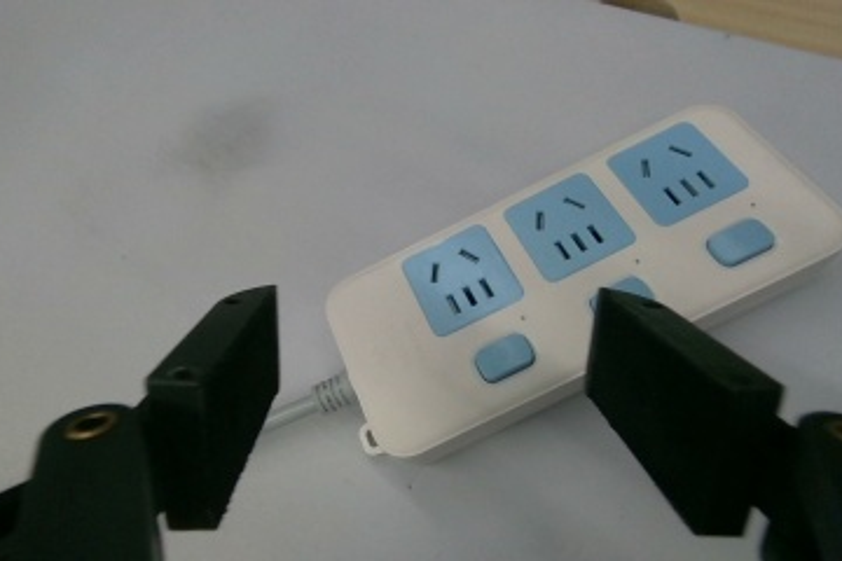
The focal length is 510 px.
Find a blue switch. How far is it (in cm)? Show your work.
Pixel: (506, 356)
Endpoints: (478, 370), (530, 344)
Size in pixels = sqrt((530 - 478)^2 + (370 - 344)^2) = 58 px
Real size: about 1.9 cm
Depth = focal length * real size / size in pixels = 510 * 1.9 / 58 = 16.7 cm
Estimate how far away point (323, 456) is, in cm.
19.5
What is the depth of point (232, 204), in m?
0.26
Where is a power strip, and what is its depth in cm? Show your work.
Pixel: (684, 220)
Endpoints: (353, 387), (794, 171)
Size in pixels = sqrt((794 - 353)^2 + (387 - 171)^2) = 491 px
Real size: about 16.3 cm
Depth = focal length * real size / size in pixels = 510 * 16.3 / 491 = 16.9 cm
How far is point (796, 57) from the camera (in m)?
0.21
